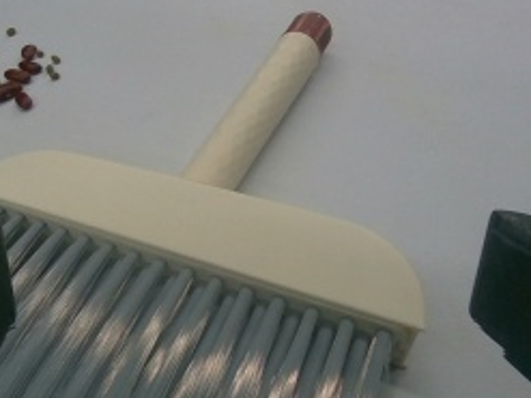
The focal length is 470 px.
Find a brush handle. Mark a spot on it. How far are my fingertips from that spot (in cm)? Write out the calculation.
Where the fingertips would meet: pixel (244, 257), depth ~ 11.2 cm
Brush handle: pixel (220, 166), depth ~ 18.2 cm
Ahead = object depth - fingertip depth = 18.2 - 11.2 = 7.0 cm
Right of the fingertips ~ -0.4 cm
Down from the fingertips ~ -3.1 cm
Straight-line distance = sqrt(ahead**2 + right**2 + down**2) = sqrt(7.0**2 + (-0.4)**2 + (-3.1)**2) = 7.7 cm
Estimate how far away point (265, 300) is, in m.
0.12
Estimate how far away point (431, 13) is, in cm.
28.1
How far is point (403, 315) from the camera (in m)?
0.12
